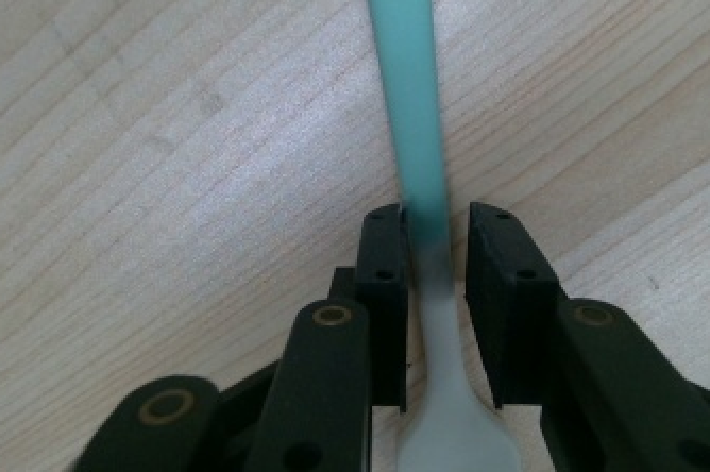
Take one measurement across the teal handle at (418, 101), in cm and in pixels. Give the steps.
Physical size: about 1.1 cm
Edges: (387, 105), (437, 100)
Size in pixels = sqrt((437 - 387)^2 + (105 - 100)^2) = 50 px
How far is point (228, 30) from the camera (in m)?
0.11
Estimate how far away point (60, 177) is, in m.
0.11
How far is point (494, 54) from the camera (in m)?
0.11
